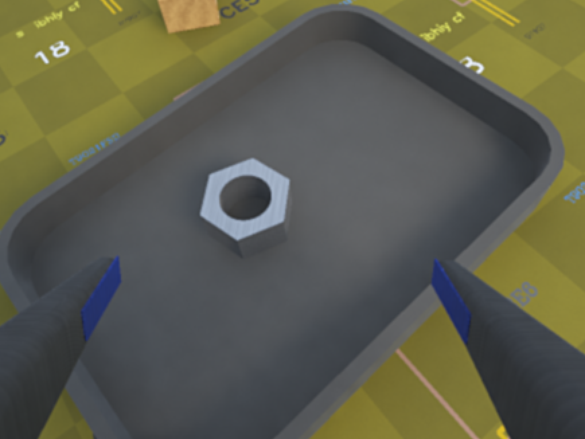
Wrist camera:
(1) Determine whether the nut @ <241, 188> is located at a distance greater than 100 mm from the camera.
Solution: Yes
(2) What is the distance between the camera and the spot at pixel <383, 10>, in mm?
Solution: The spot at pixel <383, 10> lies at roughly 274 mm from the camera.
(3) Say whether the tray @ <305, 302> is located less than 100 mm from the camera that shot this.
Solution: No
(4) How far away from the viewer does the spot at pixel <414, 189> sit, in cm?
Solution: Along the camera's viewing axis, the spot at pixel <414, 189> is 21.5 cm out.
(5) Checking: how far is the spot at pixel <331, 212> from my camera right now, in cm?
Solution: The z-distance from the camera to the spot at pixel <331, 212> is 21.2 cm.
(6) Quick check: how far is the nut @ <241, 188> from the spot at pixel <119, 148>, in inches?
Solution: The 3D distance between the nut @ <241, 188> and the spot at pixel <119, 148> comes to 2.1 in.
